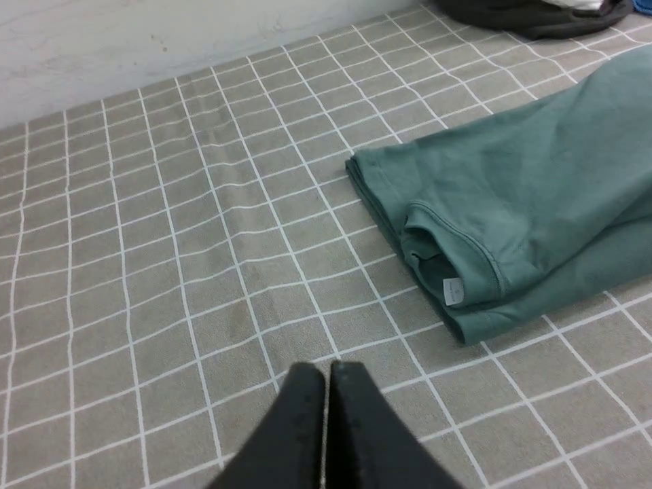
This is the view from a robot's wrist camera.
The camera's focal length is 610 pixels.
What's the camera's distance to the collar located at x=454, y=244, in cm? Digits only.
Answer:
42.8
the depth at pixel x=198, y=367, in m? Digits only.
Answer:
0.438
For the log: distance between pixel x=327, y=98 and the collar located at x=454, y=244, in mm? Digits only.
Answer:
297
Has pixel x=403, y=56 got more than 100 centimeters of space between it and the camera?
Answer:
nope
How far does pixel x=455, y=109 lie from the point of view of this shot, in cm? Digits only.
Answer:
60.8
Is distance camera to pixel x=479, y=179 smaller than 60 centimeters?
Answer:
yep
